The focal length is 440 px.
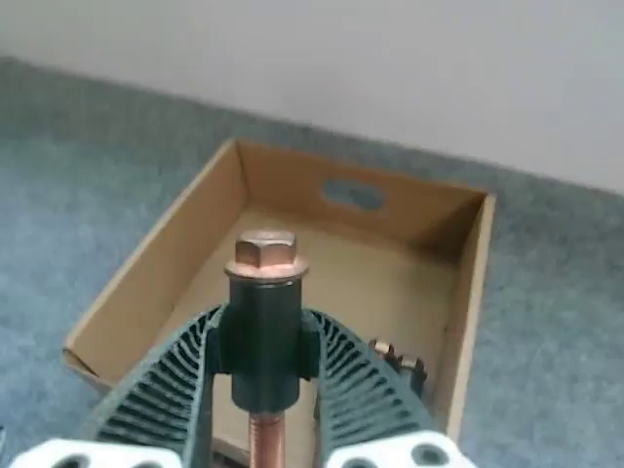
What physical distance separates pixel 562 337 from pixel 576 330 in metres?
0.012

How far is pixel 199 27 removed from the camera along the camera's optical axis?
0.391m

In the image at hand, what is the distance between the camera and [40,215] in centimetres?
39.0

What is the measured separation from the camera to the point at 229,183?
0.316m

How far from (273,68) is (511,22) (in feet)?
0.642

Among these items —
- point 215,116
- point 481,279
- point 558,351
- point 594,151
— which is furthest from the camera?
point 215,116

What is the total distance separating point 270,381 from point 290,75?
33.2 centimetres

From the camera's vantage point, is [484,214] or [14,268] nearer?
[484,214]

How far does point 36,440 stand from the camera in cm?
25.5

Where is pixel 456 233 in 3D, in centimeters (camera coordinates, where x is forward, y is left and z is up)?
(29.3, -9.2, 0.0)

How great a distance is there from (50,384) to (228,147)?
0.191 m

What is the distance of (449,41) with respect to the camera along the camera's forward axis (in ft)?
1.034

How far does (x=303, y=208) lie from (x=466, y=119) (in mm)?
152

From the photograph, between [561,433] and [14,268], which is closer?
[561,433]

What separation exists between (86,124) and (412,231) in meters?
0.380

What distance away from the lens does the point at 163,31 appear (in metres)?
0.411

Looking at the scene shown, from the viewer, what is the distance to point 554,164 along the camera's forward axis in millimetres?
355

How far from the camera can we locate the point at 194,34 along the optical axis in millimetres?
399

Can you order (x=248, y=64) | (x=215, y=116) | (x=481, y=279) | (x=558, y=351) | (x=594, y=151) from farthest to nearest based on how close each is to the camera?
(x=215, y=116), (x=248, y=64), (x=594, y=151), (x=558, y=351), (x=481, y=279)

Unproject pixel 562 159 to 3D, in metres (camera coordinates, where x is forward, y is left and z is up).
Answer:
(0.349, -0.192, 0.059)

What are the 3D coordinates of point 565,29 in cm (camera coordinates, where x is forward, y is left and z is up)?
(28.1, -15.7, 13.0)

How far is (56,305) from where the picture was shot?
323mm

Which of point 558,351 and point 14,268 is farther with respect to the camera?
point 14,268
